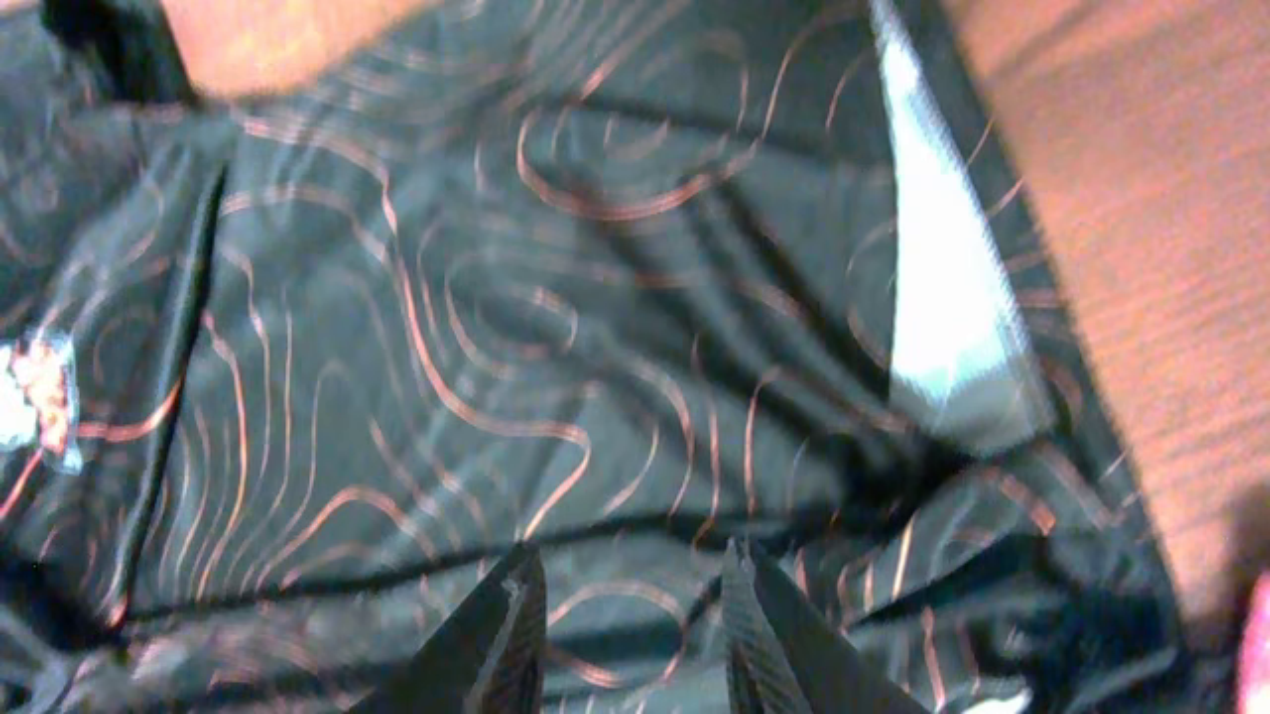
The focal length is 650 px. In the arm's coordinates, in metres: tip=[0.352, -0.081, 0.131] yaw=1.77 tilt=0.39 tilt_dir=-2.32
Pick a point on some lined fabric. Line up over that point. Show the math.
Lined fabric: pixel (465, 296)
Spot straight below the gripper: (722, 407)
Offset right in the image ≈ -0.100 m
Offset up in the image ≈ 0.039 m
Image right, in the arm's axes = (cos(yaw), sin(yaw)) = (cos(1.77), sin(1.77)) = (-0.198, 0.980)
Image up, in the arm's axes = (-sin(yaw), cos(yaw)) = (-0.980, -0.198)
Move = offset right × image right + offset up × image up = -0.100 × (-0.198, 0.980) + 0.039 × (-0.980, -0.198) = (-0.018, -0.106) m
Target = tip + move = (0.352, -0.081) + (-0.018, -0.106) = (0.334, -0.187) m
Distance to move = √((-0.018)² + (-0.106)²) = 0.108 m
Already lined up (within 0.02 m)? 0.108 ≥ 0.02, so no
